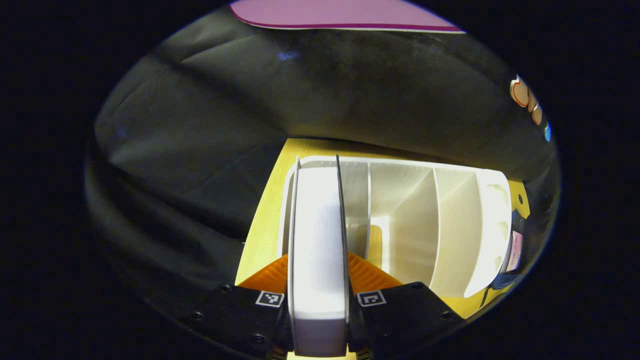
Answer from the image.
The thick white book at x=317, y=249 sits 10.2 cm from the camera.
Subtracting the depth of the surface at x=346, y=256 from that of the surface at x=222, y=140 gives 17.8 cm.
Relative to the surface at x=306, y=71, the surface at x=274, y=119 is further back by 11.0 cm.
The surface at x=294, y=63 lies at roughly 15.3 cm from the camera.
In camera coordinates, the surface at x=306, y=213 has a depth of 11.9 cm.
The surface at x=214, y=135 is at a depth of 25.2 cm.
